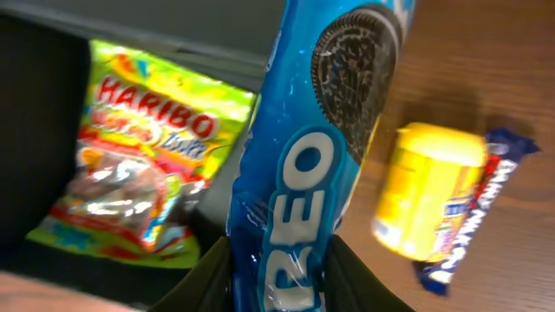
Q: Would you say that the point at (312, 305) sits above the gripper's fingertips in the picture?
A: No.
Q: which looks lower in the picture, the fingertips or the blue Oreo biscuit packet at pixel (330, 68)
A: The fingertips.
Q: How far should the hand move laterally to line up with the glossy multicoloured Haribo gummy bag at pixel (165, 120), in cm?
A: Left by 9 cm.
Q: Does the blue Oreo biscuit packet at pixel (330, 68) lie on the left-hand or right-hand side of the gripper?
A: Right.
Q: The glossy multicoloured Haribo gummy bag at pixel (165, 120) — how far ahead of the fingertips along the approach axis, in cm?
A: 15 cm.
